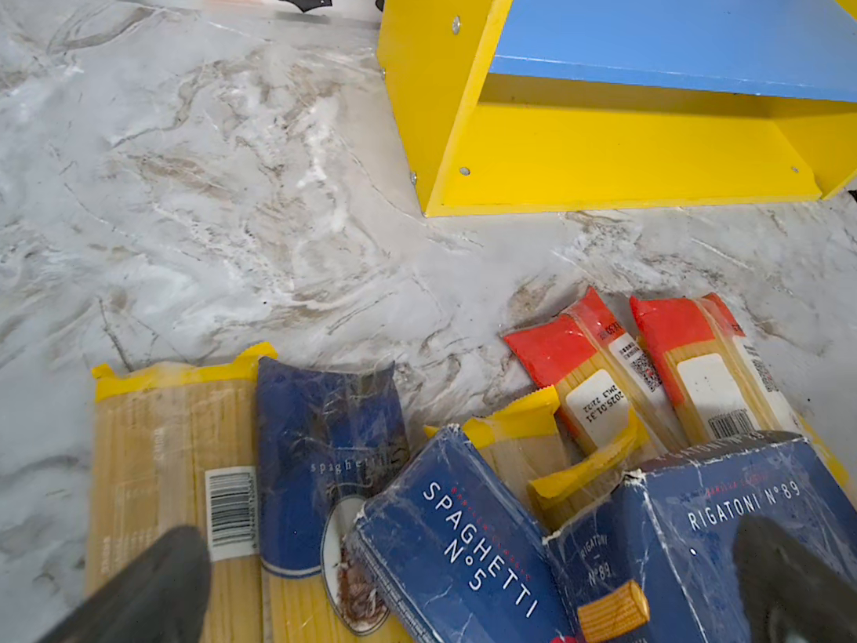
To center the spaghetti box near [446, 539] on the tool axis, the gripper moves 0.01 m to the left and 0.13 m down.
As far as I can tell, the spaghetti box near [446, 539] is 0.24 m from the camera.
